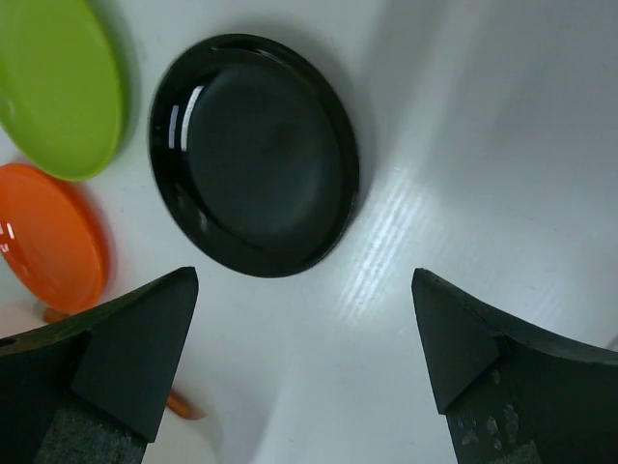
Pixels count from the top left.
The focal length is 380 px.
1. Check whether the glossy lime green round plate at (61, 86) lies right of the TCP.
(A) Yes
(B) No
B
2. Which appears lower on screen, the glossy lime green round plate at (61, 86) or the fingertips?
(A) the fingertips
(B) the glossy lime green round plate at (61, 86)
A
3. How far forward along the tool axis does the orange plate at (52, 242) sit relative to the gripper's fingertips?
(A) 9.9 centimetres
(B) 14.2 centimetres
B
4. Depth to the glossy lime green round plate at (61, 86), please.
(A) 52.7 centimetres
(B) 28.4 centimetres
B
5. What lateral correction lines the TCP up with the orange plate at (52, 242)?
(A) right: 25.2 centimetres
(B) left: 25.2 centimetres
B
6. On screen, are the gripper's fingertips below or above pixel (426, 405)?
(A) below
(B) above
B
